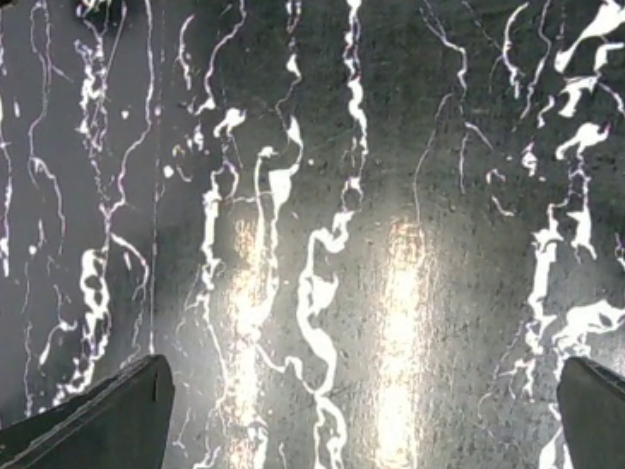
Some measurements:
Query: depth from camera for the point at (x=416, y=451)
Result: 13 inches.
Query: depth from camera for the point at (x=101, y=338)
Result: 18 inches.
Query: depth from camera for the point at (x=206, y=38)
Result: 15 inches.
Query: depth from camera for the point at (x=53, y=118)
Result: 18 inches.
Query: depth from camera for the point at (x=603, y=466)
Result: 4 inches.
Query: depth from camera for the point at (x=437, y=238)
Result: 13 inches.
